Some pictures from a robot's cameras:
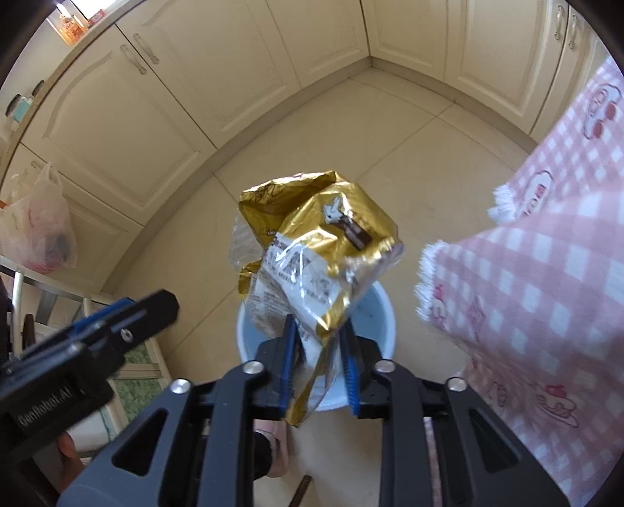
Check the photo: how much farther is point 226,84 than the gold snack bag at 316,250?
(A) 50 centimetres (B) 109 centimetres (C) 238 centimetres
A
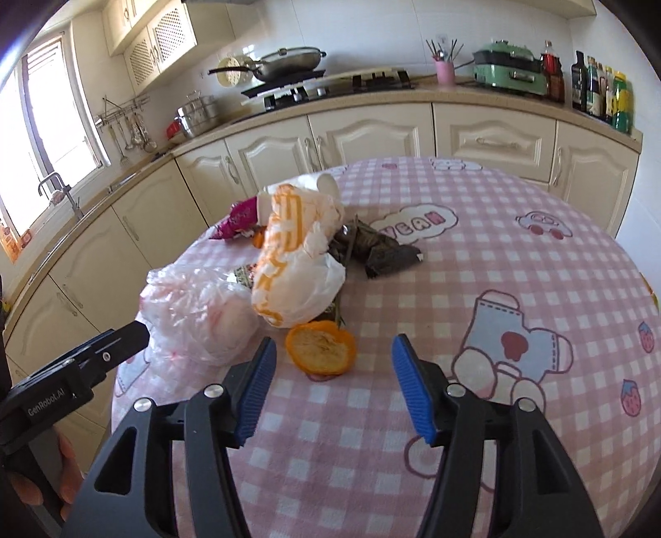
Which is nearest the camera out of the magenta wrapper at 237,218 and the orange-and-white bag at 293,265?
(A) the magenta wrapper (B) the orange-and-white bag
B
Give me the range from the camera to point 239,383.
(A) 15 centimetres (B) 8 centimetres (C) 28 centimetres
B
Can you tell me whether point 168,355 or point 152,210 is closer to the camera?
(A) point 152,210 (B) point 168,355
B
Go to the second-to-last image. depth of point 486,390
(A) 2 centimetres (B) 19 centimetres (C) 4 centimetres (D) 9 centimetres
B
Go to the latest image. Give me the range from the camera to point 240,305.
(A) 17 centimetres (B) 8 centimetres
A
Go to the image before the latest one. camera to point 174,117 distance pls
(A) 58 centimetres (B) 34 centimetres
A
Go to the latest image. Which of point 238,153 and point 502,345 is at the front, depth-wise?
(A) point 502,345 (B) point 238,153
A
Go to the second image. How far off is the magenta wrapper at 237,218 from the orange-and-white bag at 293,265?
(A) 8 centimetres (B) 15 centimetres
B
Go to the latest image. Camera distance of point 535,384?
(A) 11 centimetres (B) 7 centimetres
A
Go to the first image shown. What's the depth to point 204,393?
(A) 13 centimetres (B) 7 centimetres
B
